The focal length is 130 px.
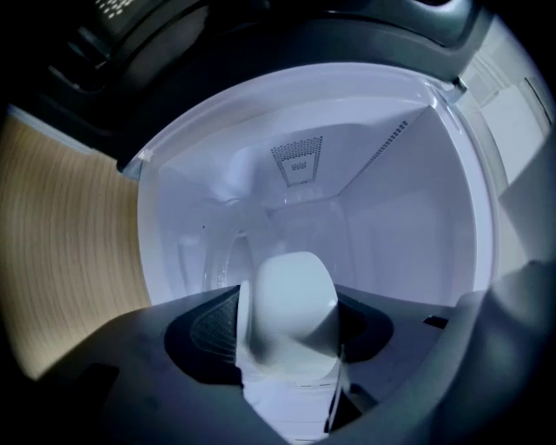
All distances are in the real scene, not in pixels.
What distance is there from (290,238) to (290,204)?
8.1 cm

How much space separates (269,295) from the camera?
72mm

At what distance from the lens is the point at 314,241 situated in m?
0.303

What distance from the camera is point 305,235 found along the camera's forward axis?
30.7 cm

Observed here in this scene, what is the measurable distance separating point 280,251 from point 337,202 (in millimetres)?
178

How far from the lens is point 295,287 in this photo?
72 mm

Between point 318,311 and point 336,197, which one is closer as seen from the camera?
point 318,311

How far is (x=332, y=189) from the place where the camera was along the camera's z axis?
26.1 cm

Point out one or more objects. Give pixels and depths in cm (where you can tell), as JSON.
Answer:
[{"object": "white bowl", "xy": [290, 303], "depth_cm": 6.7}, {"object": "small vent grille", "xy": [298, 159]}]

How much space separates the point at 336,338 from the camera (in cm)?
6.0

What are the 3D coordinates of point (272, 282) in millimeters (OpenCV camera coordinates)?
(-5, 38, 76)

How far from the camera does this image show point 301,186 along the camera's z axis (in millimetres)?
243

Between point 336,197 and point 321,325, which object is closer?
point 321,325

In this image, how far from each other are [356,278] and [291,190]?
0.816 ft

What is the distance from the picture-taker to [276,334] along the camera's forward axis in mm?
61

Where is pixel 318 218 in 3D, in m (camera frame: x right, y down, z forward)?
(0.091, -0.007, 0.302)

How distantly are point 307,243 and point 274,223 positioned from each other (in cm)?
9.0
